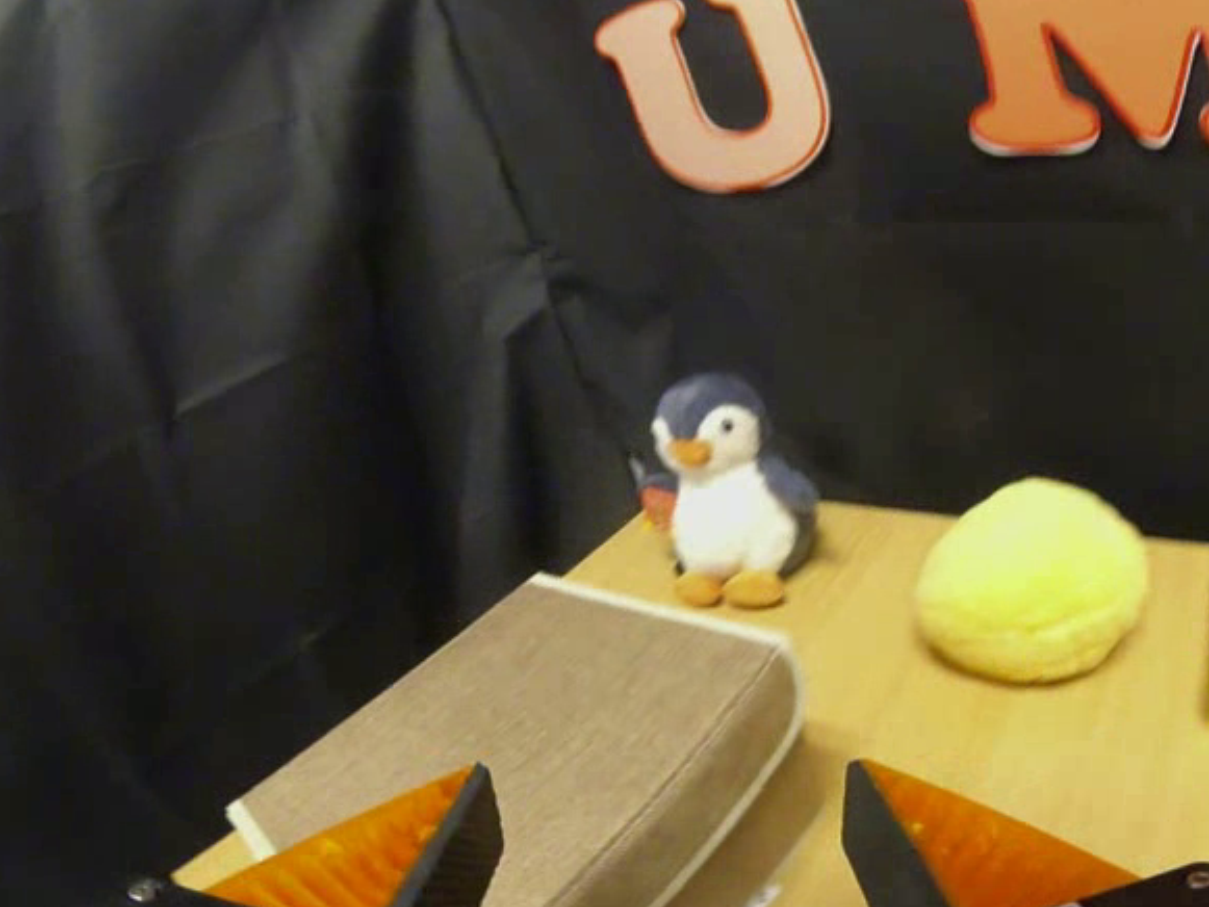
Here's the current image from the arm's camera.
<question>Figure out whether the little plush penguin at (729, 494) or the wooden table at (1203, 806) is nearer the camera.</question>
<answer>wooden table</answer>
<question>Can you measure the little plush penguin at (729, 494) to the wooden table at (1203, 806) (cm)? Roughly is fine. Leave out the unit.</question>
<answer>51</answer>
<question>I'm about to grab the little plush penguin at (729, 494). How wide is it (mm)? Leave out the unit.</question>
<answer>128</answer>
